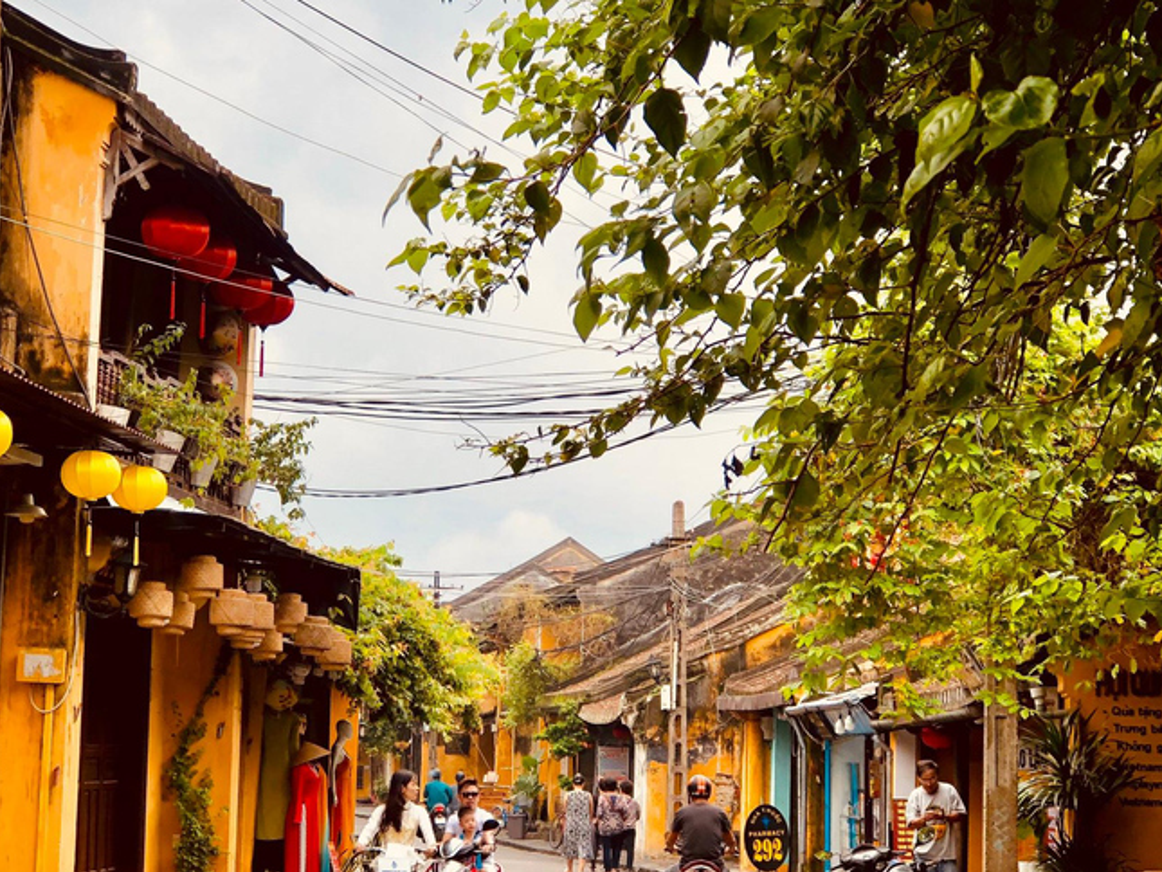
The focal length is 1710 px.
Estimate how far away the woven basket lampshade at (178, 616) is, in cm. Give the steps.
Edges: (185, 592), (173, 635)
Actual size ≈ 35.4 cm
Apparent size = √((185 - 173)² + (635 - 592)²) = 45 px
Depth = focal length · actual size / apparent size = 1710 · 35.4 / 45 = 1345.2 cm
